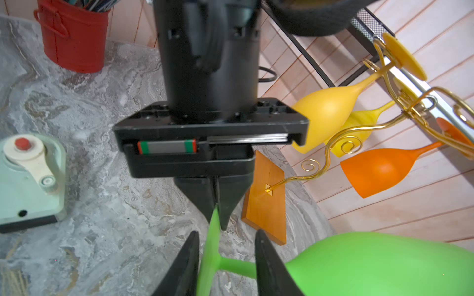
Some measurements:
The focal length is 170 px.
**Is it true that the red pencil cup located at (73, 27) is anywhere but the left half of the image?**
no

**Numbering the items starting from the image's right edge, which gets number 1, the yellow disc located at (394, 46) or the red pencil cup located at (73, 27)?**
the yellow disc

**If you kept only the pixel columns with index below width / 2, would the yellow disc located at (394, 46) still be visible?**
no

